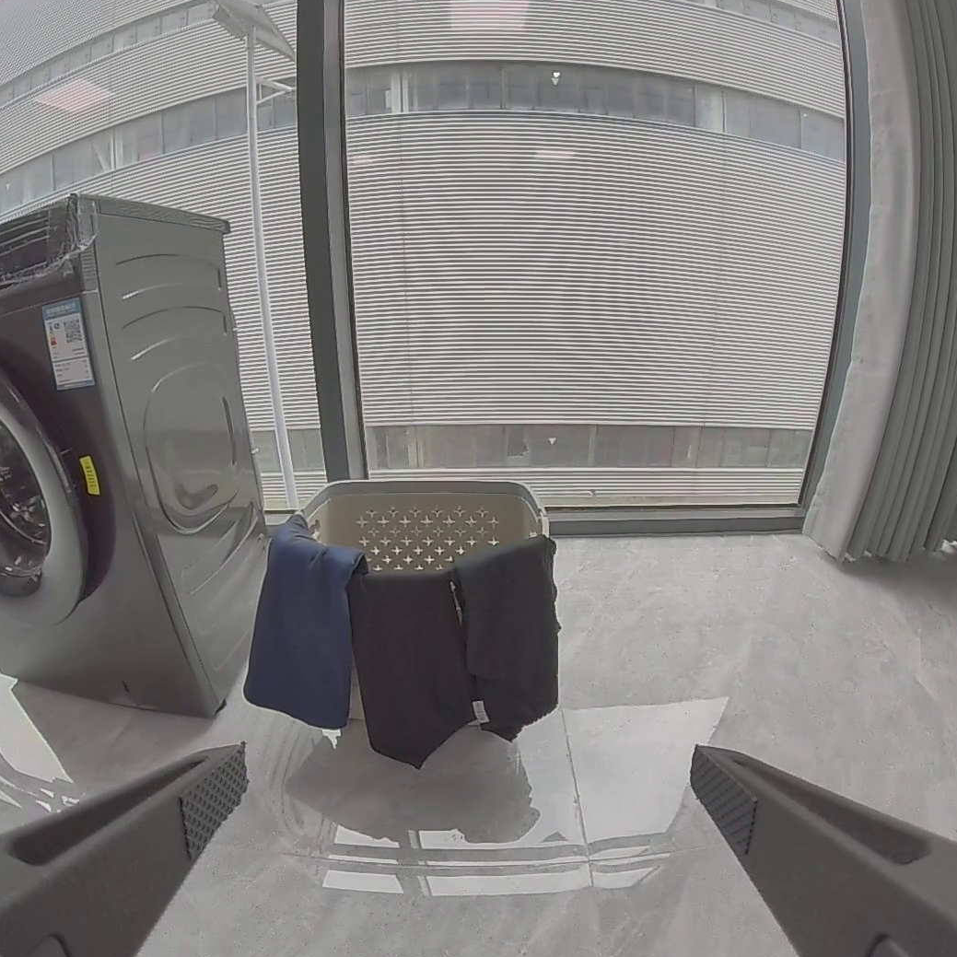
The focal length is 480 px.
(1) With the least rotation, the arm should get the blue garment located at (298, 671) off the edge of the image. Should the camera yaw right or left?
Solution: right
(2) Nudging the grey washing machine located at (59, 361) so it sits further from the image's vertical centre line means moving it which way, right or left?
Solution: left
